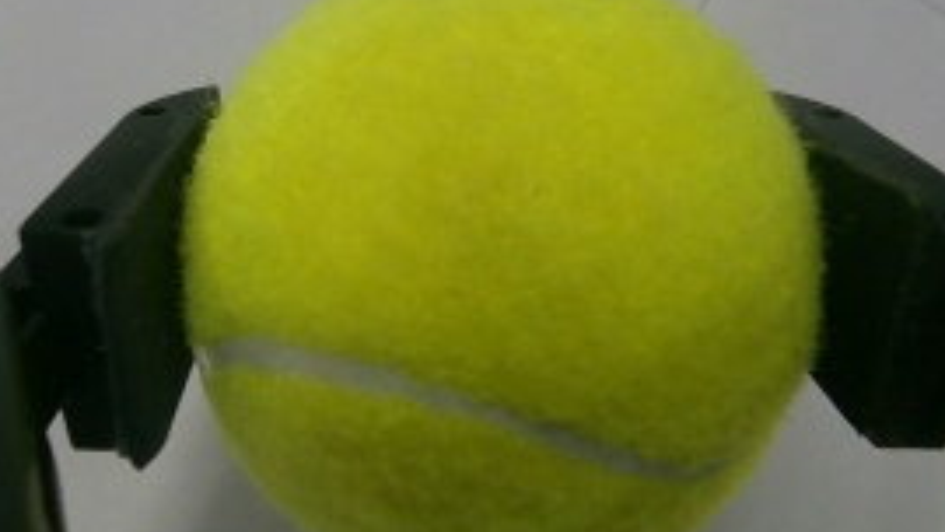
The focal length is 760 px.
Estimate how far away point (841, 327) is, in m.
0.089
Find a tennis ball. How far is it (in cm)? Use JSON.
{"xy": [505, 257], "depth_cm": 6.6}
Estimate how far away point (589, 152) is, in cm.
6.7
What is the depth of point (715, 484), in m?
0.074
